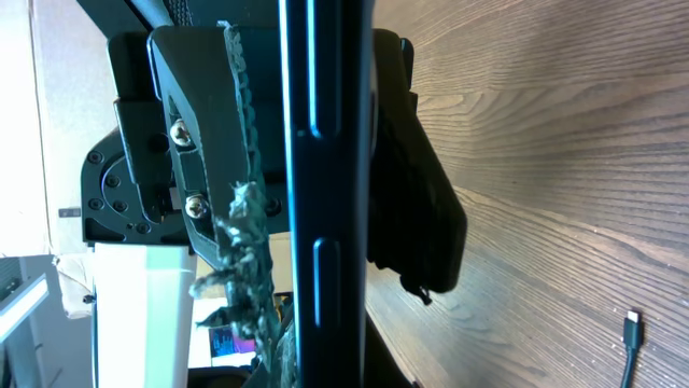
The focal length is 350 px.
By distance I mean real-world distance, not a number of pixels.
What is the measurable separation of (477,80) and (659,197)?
23.5cm

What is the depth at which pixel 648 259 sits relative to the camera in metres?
0.259

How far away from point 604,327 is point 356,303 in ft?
1.091

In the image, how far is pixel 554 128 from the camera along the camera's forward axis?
329 mm

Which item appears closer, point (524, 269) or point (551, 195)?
point (551, 195)

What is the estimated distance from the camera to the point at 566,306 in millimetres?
326

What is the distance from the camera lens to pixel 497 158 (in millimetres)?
402

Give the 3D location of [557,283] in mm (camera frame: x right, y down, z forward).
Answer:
(208, 88, 335)

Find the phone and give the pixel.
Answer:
[327,162]

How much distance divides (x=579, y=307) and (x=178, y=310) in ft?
1.096

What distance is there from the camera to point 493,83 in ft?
1.319

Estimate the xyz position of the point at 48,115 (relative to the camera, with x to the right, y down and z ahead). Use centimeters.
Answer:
(-63.6, -16.6, 75.2)

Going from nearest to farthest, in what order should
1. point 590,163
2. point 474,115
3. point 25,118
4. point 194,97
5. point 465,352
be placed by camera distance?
1. point 194,97
2. point 590,163
3. point 474,115
4. point 465,352
5. point 25,118

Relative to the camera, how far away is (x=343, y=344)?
2.45 inches

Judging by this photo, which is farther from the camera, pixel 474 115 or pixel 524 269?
pixel 474 115

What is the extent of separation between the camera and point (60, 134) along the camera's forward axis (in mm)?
757

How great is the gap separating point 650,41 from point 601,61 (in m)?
0.035

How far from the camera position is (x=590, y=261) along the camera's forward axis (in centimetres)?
30.1
